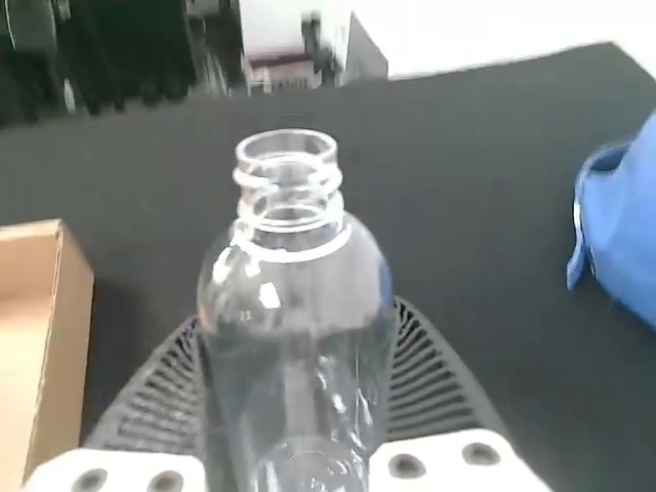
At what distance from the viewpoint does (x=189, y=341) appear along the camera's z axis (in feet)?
0.359

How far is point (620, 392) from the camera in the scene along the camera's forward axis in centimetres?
24.4

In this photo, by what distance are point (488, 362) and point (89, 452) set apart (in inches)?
8.70

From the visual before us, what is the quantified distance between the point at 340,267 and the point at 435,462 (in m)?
0.044

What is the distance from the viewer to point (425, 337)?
10.7cm

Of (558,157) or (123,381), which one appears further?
(558,157)

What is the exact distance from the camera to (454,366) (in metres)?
0.097

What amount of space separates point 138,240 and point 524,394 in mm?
251

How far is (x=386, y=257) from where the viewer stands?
0.298 meters

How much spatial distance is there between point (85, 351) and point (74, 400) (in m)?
0.031

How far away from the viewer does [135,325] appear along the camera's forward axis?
0.271 m

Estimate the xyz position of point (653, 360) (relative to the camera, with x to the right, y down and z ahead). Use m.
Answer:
(0.181, 0.065, 0.254)

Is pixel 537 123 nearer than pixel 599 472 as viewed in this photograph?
No

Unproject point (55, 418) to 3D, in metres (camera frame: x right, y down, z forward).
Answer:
(-0.120, 0.079, 0.210)

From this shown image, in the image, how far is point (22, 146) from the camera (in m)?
0.389

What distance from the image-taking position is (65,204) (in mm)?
336

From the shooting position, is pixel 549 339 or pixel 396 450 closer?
pixel 396 450

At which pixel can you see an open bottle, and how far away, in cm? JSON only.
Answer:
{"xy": [292, 267], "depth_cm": 10.1}
